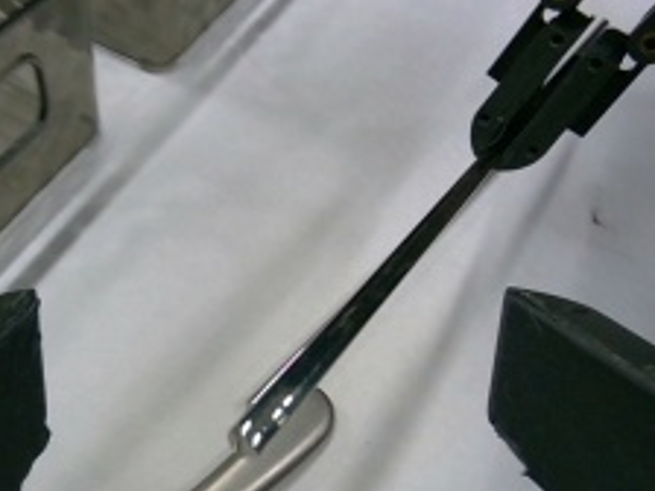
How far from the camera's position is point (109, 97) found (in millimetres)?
272

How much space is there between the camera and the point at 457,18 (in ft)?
1.159

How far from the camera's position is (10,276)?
0.211 m

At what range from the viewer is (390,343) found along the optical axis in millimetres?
228

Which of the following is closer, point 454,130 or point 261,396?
point 261,396

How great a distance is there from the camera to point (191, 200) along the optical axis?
0.812 feet

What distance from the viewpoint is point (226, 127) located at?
275 millimetres

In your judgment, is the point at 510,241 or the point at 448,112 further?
the point at 448,112

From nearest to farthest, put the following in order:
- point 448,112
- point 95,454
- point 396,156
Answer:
1. point 95,454
2. point 396,156
3. point 448,112

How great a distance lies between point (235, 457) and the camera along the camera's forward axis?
0.190 metres

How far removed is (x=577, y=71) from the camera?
0.594ft

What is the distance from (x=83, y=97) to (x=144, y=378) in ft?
0.363

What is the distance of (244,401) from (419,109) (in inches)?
6.56

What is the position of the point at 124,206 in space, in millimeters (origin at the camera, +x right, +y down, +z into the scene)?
(-79, -16, 239)

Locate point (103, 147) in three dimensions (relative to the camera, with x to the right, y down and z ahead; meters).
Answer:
(-0.093, -0.041, 0.255)

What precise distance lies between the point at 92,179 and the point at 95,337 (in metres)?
0.071

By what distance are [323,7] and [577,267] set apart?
18.0 cm

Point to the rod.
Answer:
(375, 293)
